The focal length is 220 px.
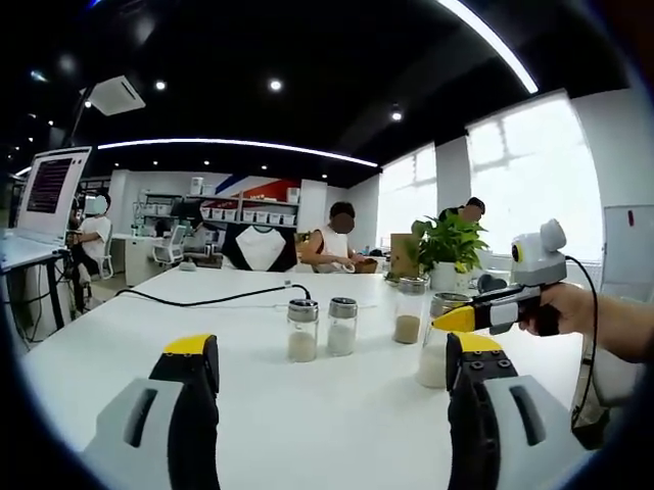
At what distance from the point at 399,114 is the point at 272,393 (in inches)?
115.78

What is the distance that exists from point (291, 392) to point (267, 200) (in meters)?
5.011

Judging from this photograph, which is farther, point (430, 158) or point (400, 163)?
point (400, 163)

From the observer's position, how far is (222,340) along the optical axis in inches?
11.76

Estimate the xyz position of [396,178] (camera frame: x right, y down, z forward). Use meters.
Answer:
(1.191, -1.226, 3.847)

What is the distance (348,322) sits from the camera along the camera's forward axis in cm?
30.8

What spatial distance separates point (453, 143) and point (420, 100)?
30.81 inches

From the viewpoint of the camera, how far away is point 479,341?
0.282 ft

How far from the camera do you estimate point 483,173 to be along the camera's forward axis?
206.5 cm

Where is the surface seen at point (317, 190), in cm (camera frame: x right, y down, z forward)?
(-43.1, -131.3, 529.8)

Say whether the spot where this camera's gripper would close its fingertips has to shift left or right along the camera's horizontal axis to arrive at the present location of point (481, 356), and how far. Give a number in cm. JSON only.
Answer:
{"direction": "right", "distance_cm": 7.1}

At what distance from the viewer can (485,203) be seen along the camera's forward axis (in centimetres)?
206.4

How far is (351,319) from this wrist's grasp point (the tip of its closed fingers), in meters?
0.198

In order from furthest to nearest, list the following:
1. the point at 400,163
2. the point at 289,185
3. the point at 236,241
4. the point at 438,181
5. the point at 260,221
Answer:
the point at 289,185 > the point at 260,221 > the point at 400,163 > the point at 438,181 > the point at 236,241

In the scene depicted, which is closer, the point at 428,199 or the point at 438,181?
the point at 438,181

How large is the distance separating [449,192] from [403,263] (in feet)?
7.169

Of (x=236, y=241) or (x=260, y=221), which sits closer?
(x=236, y=241)

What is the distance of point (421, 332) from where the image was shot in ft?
1.332

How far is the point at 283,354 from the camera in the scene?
29.4cm

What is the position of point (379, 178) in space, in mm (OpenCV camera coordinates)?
(967, -1378, 4389)

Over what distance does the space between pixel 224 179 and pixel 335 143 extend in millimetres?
2957

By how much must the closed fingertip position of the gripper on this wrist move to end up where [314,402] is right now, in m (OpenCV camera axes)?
(-0.020, 0.127, 0.064)

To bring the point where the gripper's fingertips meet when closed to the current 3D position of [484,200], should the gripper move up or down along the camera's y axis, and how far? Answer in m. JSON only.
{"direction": "up", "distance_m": 0.551}

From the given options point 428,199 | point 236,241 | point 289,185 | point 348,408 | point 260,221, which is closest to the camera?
point 348,408

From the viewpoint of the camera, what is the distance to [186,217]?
295.8 centimetres

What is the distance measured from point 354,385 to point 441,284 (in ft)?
2.464

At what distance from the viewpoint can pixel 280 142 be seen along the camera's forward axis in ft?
12.206
